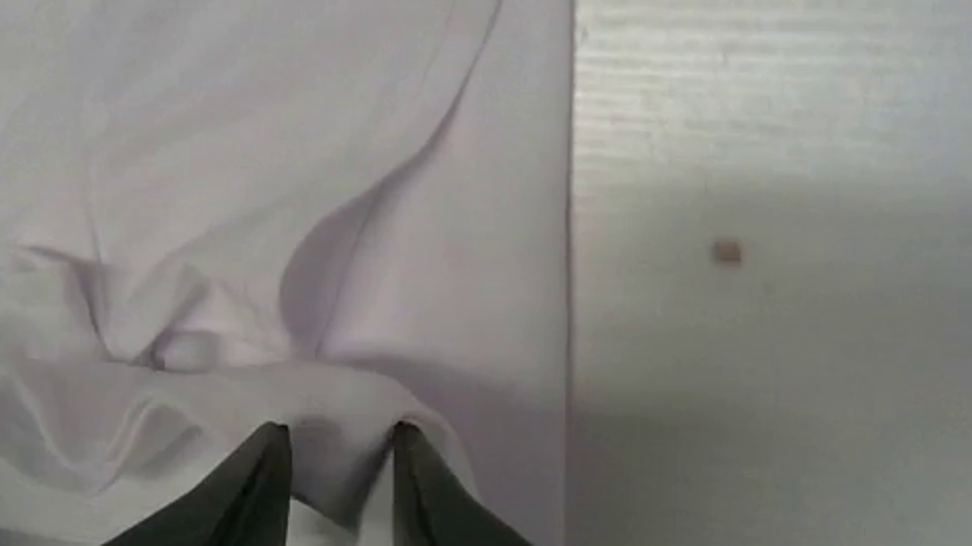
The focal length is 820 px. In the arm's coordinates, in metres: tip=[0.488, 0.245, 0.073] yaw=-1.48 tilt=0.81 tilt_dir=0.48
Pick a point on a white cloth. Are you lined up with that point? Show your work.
White cloth: at (144, 65)
Where the gripper would land if lowered vertically: (415, 400)
Offset right in the image ≈ -0.075 m
Offset up in the image ≈ 0.080 m
Image right, in the arm's axes = (cos(yaw), sin(yaw)) = (cos(-1.48), sin(-1.48)) = (0.091, -0.996)
Image up, in the arm's axes = (-sin(yaw), cos(yaw)) = (0.996, 0.091)
Move = offset right × image right + offset up × image up = -0.075 × (0.091, -0.996) + 0.080 × (0.996, 0.091) = (0.073, 0.082) m
Goal = tip + move = (0.488, 0.245) + (0.073, 0.082) = (0.561, 0.327) m
Distance to move = √(0.073² + 0.082²) = 0.110 m
Lined up (within 0.02 m)? 0.110 ≥ 0.02, so no
